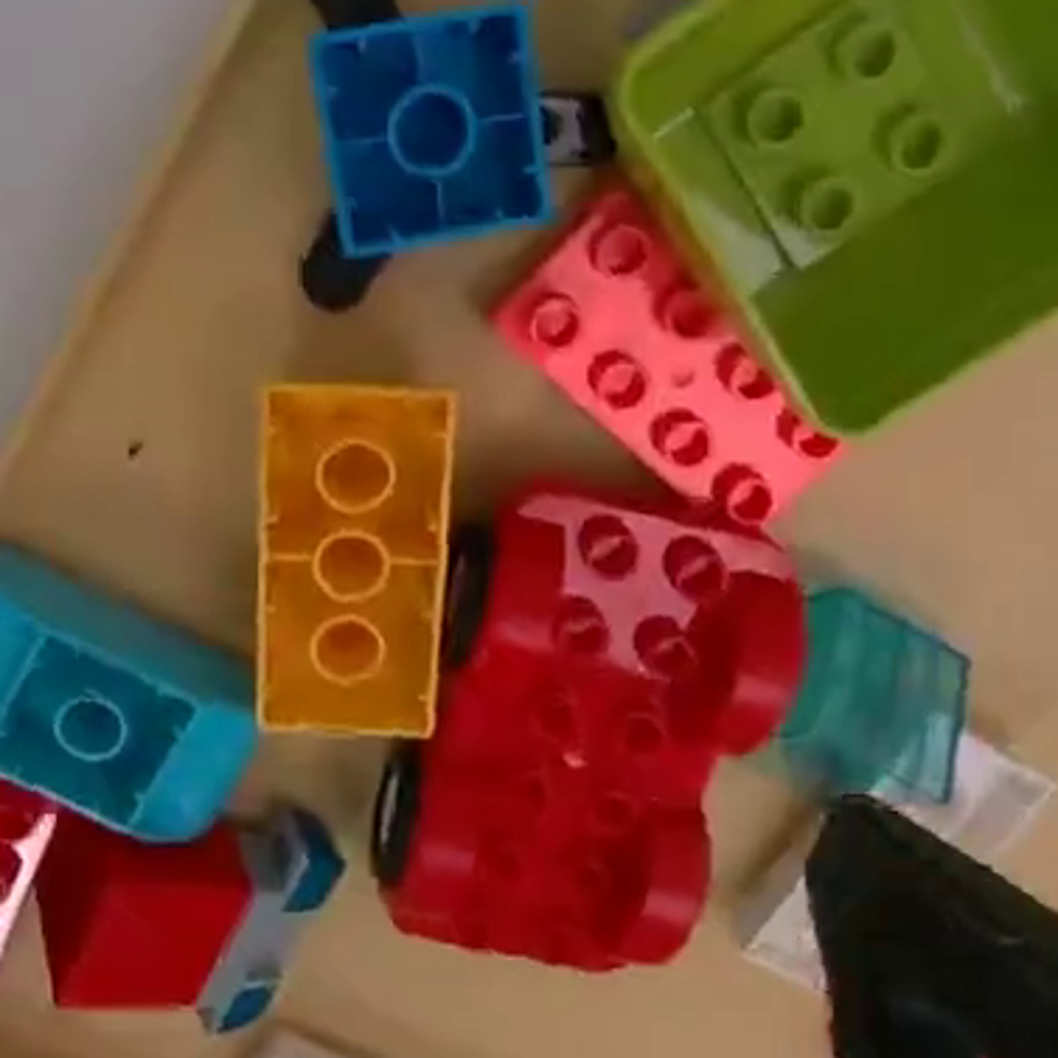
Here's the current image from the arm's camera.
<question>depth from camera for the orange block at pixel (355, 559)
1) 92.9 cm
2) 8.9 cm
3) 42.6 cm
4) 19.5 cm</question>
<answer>4)</answer>
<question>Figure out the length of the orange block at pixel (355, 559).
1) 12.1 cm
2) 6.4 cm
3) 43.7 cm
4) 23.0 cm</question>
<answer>2)</answer>
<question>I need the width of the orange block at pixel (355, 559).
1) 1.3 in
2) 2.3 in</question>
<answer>1)</answer>
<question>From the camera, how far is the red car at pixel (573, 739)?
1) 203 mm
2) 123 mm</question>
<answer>1)</answer>
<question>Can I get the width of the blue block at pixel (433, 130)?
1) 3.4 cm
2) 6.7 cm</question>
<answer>1)</answer>
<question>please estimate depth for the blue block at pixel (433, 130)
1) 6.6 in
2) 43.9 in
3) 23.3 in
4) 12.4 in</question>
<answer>1)</answer>
